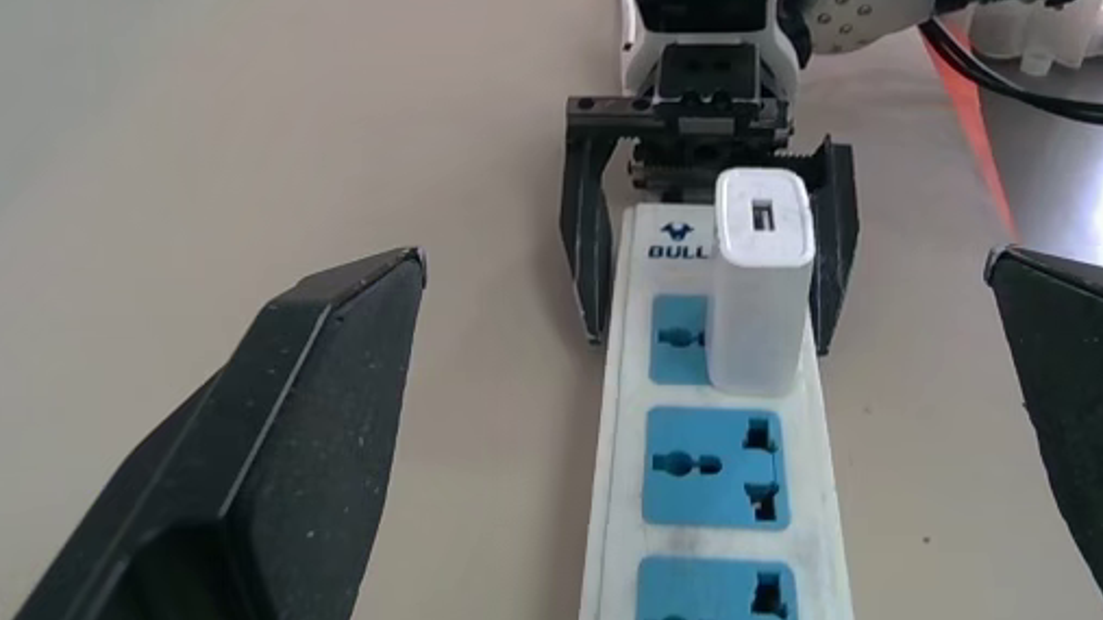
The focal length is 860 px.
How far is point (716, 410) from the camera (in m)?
0.222
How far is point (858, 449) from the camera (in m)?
0.255
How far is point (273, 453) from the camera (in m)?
0.064
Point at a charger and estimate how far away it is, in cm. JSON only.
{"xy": [766, 270], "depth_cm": 20.2}
